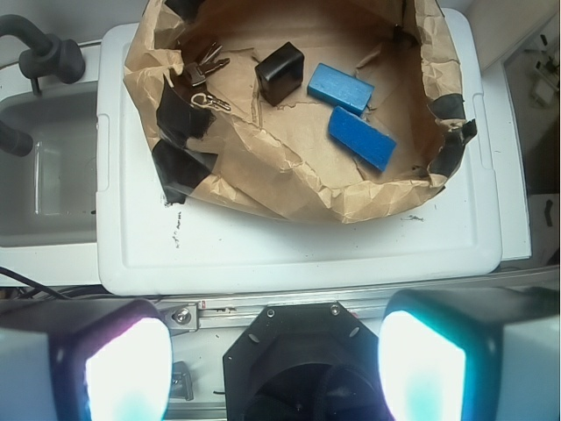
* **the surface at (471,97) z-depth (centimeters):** 31.2
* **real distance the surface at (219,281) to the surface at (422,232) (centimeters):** 22.5
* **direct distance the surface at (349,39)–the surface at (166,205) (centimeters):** 27.6
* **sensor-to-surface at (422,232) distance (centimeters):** 30.8
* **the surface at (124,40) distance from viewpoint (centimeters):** 32.7
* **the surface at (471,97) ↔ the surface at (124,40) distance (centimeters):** 41.0
